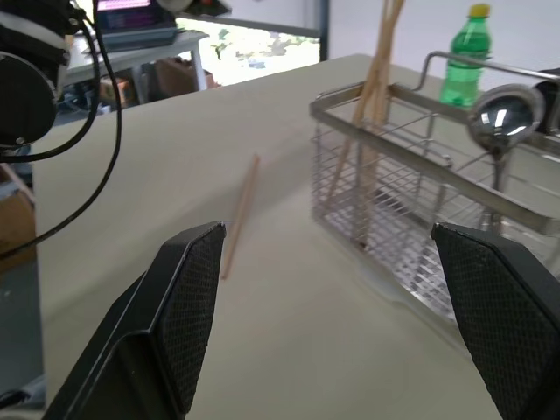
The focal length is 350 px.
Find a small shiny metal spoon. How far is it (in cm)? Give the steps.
Location: (504, 117)
Edge pixels: (469, 114), (520, 142)
Size in pixels = sqrt((520 - 469)^2 + (142 - 114)^2) = 58 px
Physical size ≈ 3.8 cm
Distance from the camera = focal length * physical size / size in pixels = 350 * 3.8 / 58 = 22.9 cm
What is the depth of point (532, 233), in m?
0.18
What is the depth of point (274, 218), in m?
0.40
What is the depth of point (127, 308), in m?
0.06
